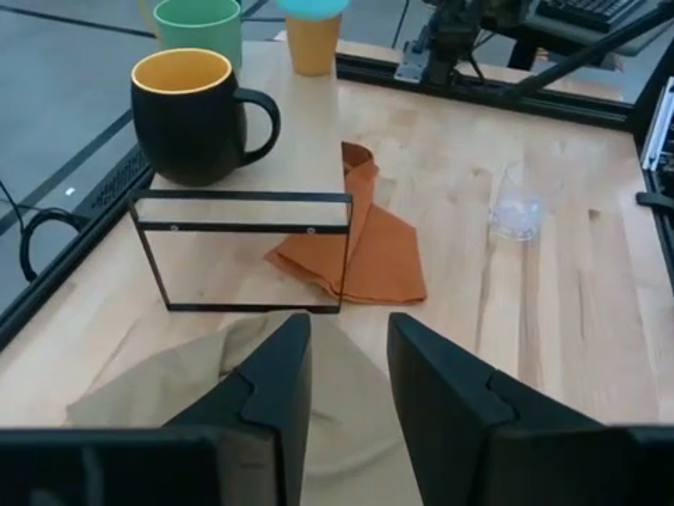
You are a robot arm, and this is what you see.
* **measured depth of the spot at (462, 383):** 3 inches
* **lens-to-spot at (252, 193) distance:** 17 inches
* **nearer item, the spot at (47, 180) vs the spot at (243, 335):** The spot at (243, 335)
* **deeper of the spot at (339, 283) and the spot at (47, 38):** The spot at (47, 38)
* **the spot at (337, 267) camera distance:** 22 inches
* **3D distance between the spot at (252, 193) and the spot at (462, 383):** 15 inches
